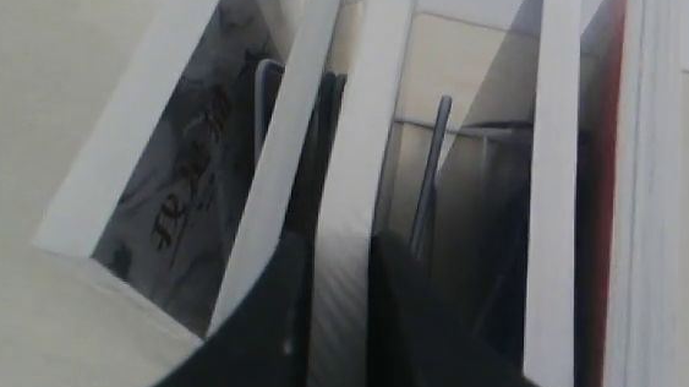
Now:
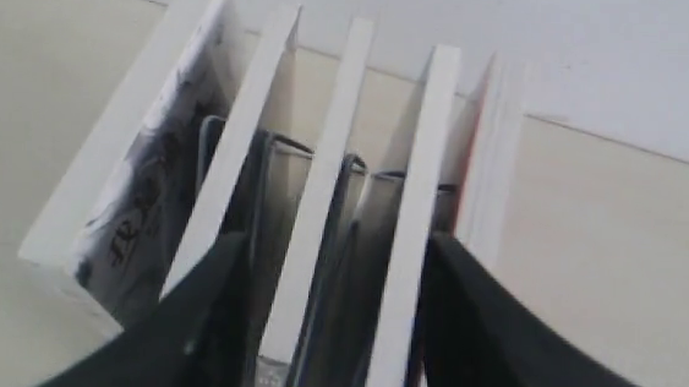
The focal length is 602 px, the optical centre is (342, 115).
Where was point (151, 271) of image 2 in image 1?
[206, 252]
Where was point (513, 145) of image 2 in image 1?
[672, 77]
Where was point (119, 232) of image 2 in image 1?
[163, 208]
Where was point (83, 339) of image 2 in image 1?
[141, 322]
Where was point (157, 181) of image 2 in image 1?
[205, 146]
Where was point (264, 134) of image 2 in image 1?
[333, 78]
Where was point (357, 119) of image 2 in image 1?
[427, 69]
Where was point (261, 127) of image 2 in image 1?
[329, 73]
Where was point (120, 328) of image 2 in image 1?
[174, 321]
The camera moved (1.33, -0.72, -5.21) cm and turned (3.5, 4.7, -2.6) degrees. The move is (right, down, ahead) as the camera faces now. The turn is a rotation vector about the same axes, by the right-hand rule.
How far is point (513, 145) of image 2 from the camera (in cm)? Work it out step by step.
Same point in image 1: (672, 77)
Lens distortion: small
Corrected for the turn = (672, 77) rotated by (-3.5, -4.7, 2.6) degrees = (611, 128)
Shift in x = 611 - 513 = 98 px
Pixels from centre = 611 - 342 = 269 px
Depth = (focal length * move right - pixels from centre * move ahead) / shift = (602 * 1.33 - 269 * (-5.21)) / 98 = (800.66 - (-1401.49)) / 98 = 2202.15 / 98 = 22.5 cm
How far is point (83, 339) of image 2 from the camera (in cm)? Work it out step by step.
Same point in image 1: (141, 322)
Lens distortion: small
Corrected for the turn = (141, 322) rotated by (-3.5, -4.7, 2.6) degrees = (68, 361)
Shift in y = 361 - 339 = 22 px
Pixels from centre = 361 - 115 = 246 px
Depth = (focal length * move down - pixels from centre * move ahead) / shift = (602 * (-0.72) - 246 * (-5.21)) / 22 = (-433.44 - (-1281.66)) / 22 = 848.22 / 22 = 38.6 cm
